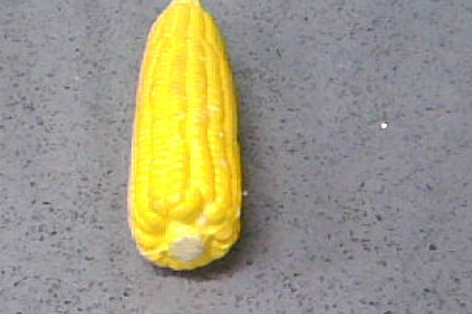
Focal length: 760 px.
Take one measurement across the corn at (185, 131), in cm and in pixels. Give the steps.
Real size ≈ 4.4 cm
Edges: (133, 131), (236, 131)
Apparent size = 236 - 133 = 103 px
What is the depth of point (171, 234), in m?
0.299
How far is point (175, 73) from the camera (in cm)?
34.2
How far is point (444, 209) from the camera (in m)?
0.353
